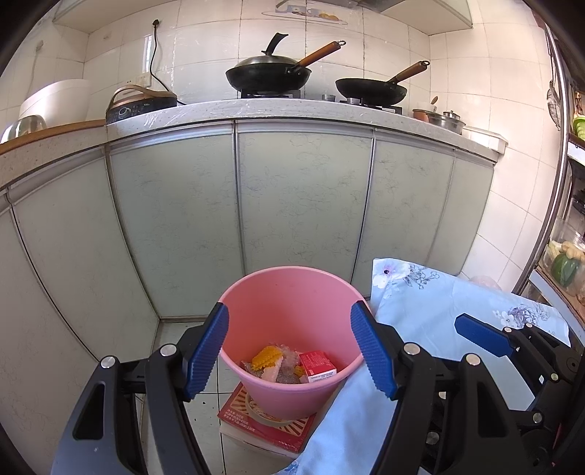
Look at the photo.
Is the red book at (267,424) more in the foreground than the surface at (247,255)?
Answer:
Yes
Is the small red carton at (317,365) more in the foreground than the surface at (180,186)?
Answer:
Yes
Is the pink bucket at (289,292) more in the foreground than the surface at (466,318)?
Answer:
No
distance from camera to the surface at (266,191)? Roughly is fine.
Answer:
60cm
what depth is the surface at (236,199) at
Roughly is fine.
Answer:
60cm
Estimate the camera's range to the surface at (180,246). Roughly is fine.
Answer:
63cm
